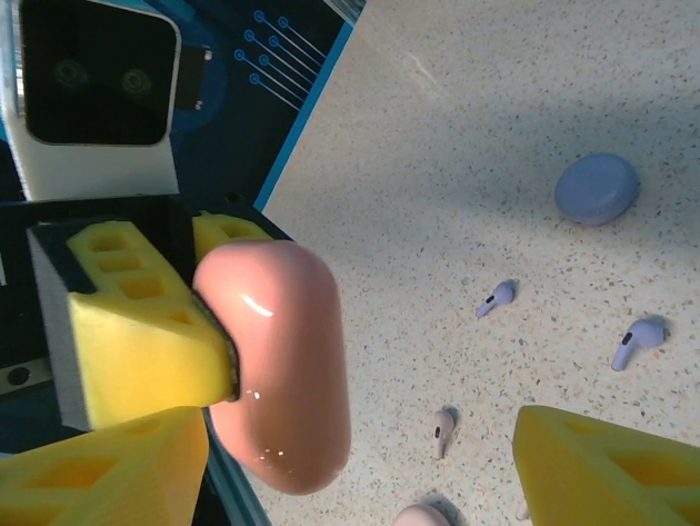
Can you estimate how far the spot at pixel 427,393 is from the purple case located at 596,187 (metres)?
0.188 metres.

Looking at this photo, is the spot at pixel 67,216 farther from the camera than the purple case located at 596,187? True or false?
False.

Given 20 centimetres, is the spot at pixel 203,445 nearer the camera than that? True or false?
True.

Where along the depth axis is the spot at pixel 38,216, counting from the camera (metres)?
0.133 metres.

